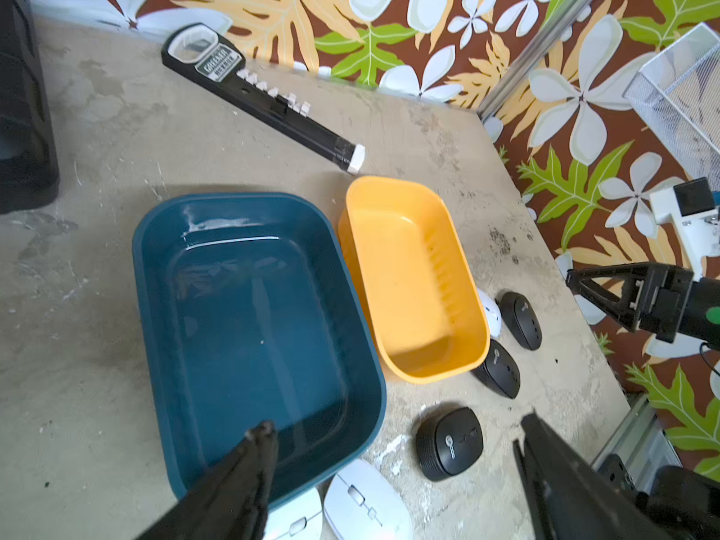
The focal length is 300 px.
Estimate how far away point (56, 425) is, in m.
0.215
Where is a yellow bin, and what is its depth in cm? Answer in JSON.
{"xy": [406, 263], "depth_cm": 44.0}
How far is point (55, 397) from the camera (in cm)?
22.0
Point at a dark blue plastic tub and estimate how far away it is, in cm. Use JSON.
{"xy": [259, 342], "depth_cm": 30.0}
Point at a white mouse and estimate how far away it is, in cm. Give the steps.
Location: (364, 507)
Opposite edges: (324, 499), (401, 499)
Apparent size = 401 − 324 = 77 px
Physical size ≈ 7.1 cm
Distance from the camera = focal length × physical size / apparent size = 300 × 7.1 / 77 = 27.7 cm
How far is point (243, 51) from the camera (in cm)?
47.3
